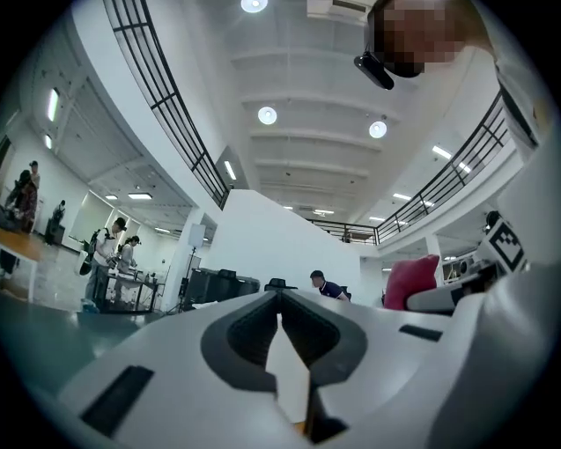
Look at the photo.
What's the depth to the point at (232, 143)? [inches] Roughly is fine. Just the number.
159
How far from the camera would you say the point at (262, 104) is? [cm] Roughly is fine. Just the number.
376
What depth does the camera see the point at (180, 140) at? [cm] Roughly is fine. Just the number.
208
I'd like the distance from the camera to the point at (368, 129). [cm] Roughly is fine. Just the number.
389
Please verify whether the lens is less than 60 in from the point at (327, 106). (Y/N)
N
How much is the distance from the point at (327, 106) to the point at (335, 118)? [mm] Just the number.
528
